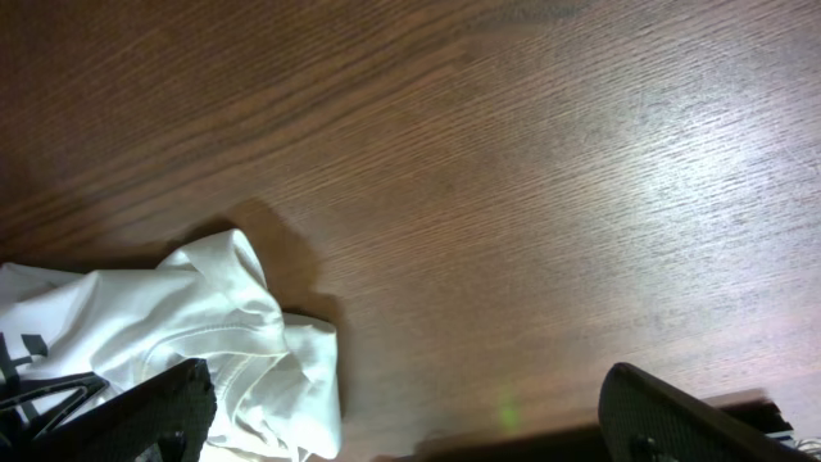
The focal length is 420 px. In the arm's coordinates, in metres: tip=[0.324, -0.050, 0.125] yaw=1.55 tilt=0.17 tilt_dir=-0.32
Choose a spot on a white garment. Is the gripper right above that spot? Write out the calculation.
White garment: pixel (123, 321)
Spot straight below the gripper: (422, 149)
Offset right in the image ≈ -0.183 m
Offset up in the image ≈ -0.110 m
Image right, in the arm's axes = (cos(yaw), sin(yaw)) = (cos(1.55), sin(1.55)) = (0.021, 1.000)
Image up, in the arm's axes = (-sin(yaw), cos(yaw)) = (-1.000, 0.021)
Move = offset right × image right + offset up × image up = -0.183 × (0.021, 1.000) + (-0.110) × (-1.000, 0.021) = (0.106, -0.185) m
Target = tip + move = (0.324, -0.050) + (0.106, -0.185) = (0.430, -0.235) m
Distance to move = √(0.106² + (-0.185)²) = 0.213 m
Lined up (within 0.02 m)? 0.213 ≥ 0.02, so no
